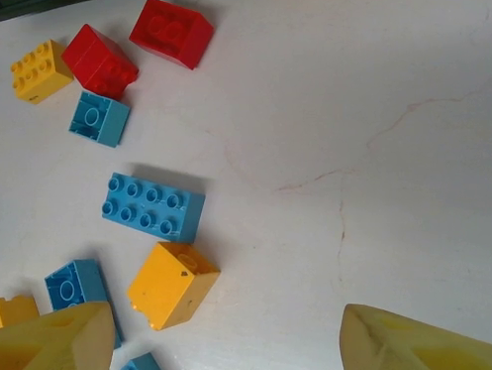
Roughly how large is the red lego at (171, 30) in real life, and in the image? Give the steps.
Real span ≈ 5.1 cm
Opposite edges: (140, 15), (206, 47)
Span in pixels = √((206 - 140)² + (47 - 15)²) = 73 px
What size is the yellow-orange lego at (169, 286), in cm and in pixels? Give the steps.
Real span ≈ 4.8 cm
Opposite edges: (148, 319), (194, 249)
Span in pixels = √((194 - 148)² + (319 - 249)²) = 84 px
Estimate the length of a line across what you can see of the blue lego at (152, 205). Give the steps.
Real span ≈ 3.0 cm
Opposite edges: (146, 232), (158, 185)
Span in pixels = √((158 - 146)² + (232 - 185)²) = 49 px
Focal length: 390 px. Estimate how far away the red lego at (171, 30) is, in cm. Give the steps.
Depth = focal length · real span / span in pixels = 390 · 5.1 / 73 = 27.2 cm
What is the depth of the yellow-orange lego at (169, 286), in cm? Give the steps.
Depth = focal length · real span / span in pixels = 390 · 4.8 / 84 = 22.3 cm
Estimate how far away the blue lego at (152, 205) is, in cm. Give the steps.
Depth = focal length · real span / span in pixels = 390 · 3.0 / 49 = 23.9 cm
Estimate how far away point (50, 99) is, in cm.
32.9
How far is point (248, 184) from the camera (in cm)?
23.7
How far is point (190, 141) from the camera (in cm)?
26.0
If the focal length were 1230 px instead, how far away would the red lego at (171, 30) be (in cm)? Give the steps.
Depth = focal length · real span / span in pixels = 1230 · 5.1 / 73 = 85.9 cm
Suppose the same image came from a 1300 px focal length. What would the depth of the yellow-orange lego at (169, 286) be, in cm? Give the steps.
Depth = focal length · real span / span in pixels = 1300 · 4.8 / 84 = 74.3 cm
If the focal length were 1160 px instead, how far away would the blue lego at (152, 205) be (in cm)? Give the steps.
Depth = focal length · real span / span in pixels = 1160 · 3.0 / 49 = 71.0 cm
